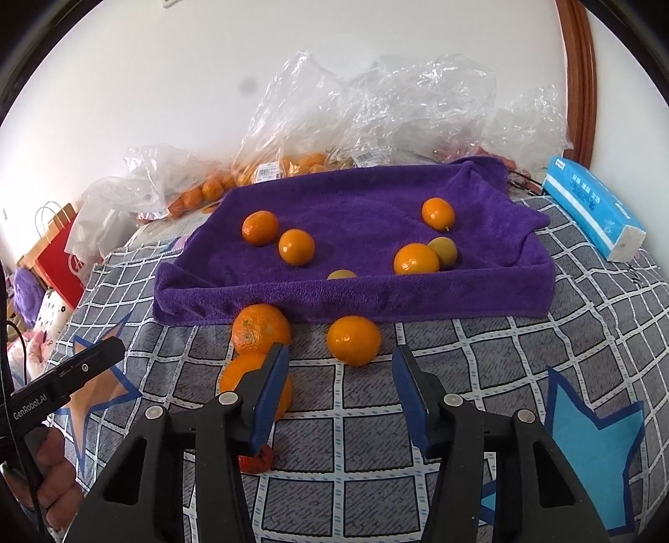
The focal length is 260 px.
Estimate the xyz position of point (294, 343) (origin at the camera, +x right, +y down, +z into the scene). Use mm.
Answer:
(-32, 42, 178)

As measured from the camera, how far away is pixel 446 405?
0.070 metres

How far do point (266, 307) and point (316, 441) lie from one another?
0.298 ft

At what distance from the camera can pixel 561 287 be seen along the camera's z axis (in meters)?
0.160

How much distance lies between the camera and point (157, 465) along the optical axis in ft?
0.133

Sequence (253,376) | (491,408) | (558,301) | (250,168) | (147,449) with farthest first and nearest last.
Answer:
(250,168) > (558,301) > (491,408) > (253,376) > (147,449)

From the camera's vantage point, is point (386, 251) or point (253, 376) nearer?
point (253, 376)

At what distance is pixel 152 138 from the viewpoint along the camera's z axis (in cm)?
40.0

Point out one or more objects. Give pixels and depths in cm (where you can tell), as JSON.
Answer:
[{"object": "small red fruit", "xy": [255, 462], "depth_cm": 10.6}, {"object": "blue tissue pack", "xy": [594, 209]}, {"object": "purple towel", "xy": [368, 196], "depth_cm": 30.5}]

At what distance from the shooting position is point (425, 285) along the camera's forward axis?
0.158 meters

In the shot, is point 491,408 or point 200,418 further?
point 491,408

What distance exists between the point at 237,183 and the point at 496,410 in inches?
18.39

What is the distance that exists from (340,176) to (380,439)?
28.9 cm

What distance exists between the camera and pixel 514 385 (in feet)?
0.410

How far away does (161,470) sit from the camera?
0.133 ft

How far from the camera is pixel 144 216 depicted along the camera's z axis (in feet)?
1.189

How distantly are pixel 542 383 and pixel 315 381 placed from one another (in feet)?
0.495

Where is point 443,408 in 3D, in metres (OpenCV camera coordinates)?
(0.032, 0.039, 0.069)
